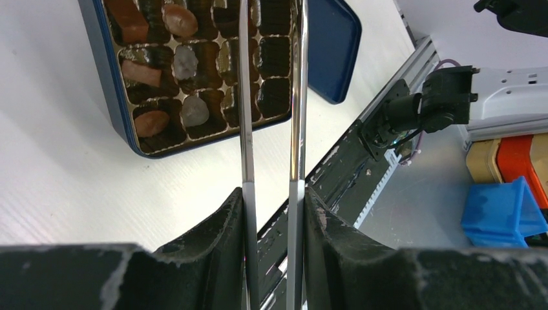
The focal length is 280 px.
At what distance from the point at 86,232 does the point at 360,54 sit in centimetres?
48.5

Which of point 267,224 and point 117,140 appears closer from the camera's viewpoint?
point 117,140

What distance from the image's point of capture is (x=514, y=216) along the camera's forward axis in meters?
0.597

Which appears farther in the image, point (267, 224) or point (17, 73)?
point (267, 224)

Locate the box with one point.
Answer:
(101, 77)

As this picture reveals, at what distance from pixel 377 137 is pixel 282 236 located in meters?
0.252

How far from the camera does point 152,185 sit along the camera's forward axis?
28.0cm

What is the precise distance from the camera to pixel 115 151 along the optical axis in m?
0.264

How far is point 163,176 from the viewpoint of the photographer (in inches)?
11.34

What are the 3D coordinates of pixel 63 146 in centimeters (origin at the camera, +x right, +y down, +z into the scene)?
(-18.7, -0.9, 24.1)

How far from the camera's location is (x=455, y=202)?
0.673 meters

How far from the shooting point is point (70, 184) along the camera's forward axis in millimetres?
241

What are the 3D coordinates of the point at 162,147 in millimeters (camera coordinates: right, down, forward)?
(-99, -7, 238)

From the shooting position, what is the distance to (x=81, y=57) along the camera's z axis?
0.835 ft

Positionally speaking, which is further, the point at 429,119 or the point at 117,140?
the point at 429,119

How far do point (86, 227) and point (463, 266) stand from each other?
0.953 ft

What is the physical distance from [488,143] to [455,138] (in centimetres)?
9.7

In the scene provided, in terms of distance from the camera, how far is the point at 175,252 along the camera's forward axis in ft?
0.219
